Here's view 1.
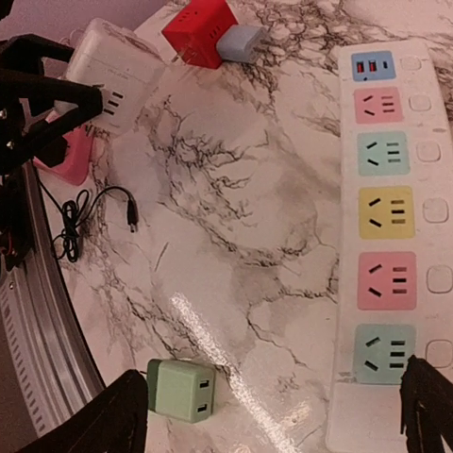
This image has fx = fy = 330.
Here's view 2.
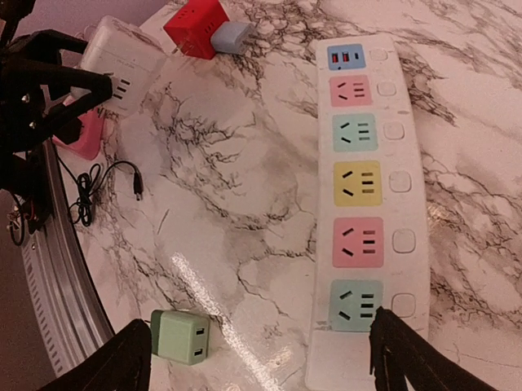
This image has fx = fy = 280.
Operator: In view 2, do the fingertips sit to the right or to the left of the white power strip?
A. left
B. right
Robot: A. left
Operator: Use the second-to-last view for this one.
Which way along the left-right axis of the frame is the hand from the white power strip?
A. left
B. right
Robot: A. left
